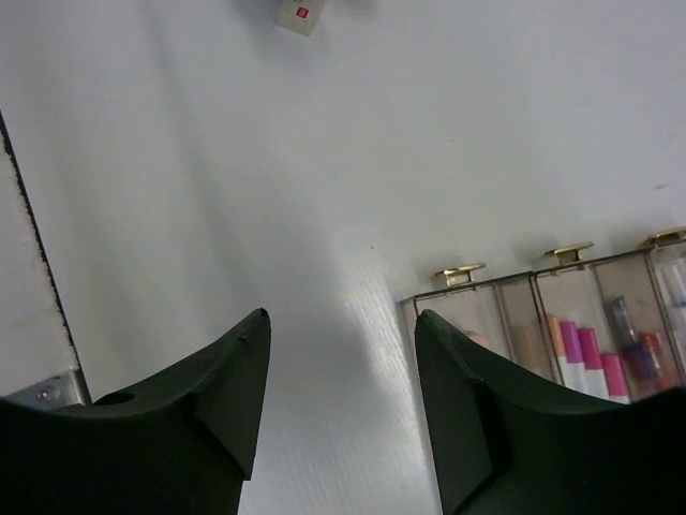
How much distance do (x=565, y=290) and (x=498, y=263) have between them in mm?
56

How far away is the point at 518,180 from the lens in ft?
1.131

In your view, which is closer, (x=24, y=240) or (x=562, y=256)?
(x=562, y=256)

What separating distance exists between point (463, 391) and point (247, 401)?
0.058 m

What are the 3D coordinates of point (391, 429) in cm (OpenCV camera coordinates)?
(3.1, 12.5, 31.4)

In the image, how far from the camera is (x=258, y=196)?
0.336 meters

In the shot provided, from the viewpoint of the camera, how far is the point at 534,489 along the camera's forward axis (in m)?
0.063

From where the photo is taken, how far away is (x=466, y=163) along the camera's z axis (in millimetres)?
345

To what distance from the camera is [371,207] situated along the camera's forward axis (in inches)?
13.29

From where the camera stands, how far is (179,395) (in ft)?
0.257

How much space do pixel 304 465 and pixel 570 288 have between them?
246 millimetres

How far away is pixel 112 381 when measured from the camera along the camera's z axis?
31.1 centimetres

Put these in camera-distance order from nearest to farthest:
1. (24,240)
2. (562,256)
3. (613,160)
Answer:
(562,256)
(24,240)
(613,160)

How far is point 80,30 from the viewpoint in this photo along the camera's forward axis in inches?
13.84

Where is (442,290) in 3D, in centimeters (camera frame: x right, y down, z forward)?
(6.9, 2.1, 32.1)

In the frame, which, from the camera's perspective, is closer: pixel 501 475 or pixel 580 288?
pixel 501 475

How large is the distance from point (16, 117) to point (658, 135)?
53.4 cm
